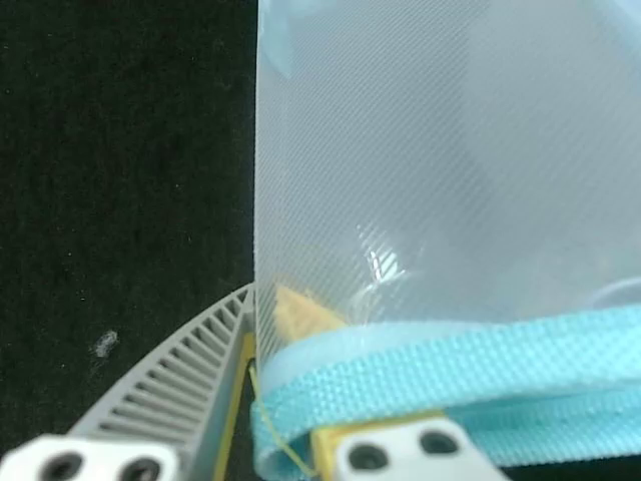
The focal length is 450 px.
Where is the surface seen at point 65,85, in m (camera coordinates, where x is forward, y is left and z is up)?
(0.218, 0.116, 0.071)

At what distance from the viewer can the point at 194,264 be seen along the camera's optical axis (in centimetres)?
21.1

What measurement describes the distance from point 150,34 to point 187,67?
0.081 ft

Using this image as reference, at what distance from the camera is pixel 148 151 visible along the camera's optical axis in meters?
0.217

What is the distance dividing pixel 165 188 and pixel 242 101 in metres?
0.056

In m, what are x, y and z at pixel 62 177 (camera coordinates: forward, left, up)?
(0.211, 0.114, 0.026)

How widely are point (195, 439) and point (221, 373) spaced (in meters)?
0.019

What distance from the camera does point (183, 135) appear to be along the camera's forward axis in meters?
0.219

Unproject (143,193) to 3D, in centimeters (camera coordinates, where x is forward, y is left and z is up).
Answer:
(21.4, 7.8, 1.9)

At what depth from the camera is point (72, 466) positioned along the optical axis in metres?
0.070

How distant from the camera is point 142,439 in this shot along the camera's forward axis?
8.0cm

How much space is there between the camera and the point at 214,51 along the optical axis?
8.89 inches

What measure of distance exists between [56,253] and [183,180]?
65mm

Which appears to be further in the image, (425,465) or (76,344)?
(76,344)

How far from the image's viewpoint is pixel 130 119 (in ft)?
0.715

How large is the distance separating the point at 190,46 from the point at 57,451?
0.201 m

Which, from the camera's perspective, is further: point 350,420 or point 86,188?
point 86,188

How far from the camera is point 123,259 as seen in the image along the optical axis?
0.209m

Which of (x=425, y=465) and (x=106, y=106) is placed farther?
(x=106, y=106)

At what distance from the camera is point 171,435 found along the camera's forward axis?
8.1 centimetres

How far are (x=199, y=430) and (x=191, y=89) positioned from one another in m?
0.179
